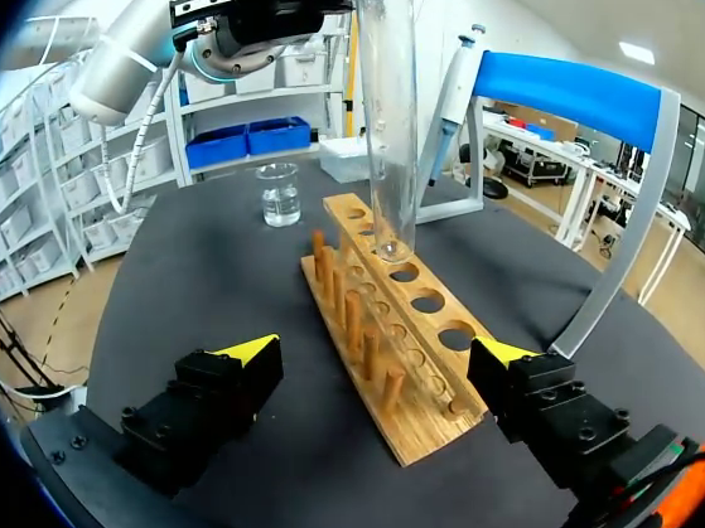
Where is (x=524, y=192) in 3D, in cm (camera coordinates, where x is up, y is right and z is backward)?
(79.2, 192.0, -246.4)

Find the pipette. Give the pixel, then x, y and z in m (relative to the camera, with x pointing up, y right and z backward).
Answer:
(459, 92), at (0.199, 0.121, -0.244)

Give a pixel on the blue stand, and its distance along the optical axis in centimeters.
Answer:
[566, 90], 14.9 centimeters

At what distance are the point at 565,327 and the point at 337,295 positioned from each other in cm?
24.9

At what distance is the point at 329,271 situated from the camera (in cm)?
22.7

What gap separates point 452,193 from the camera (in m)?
0.487

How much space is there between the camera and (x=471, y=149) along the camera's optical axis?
366mm

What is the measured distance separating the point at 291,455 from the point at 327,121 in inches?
91.98

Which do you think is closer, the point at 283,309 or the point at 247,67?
the point at 247,67

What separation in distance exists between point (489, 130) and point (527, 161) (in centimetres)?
123.2

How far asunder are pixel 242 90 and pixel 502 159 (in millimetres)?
2718

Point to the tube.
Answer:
(389,116)

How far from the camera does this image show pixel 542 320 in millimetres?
231

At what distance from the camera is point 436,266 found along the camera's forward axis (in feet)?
1.028

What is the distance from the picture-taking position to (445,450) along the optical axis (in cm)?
14.8

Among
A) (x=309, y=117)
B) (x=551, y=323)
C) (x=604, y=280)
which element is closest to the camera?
(x=604, y=280)

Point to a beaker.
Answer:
(276, 194)

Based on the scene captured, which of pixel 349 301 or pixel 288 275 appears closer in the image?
pixel 349 301

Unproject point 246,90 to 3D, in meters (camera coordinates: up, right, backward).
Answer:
(1.029, -0.673, -1.267)

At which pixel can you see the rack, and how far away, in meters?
[404,342], 0.213 meters

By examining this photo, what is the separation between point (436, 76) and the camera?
6.998 ft

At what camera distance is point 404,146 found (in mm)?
117
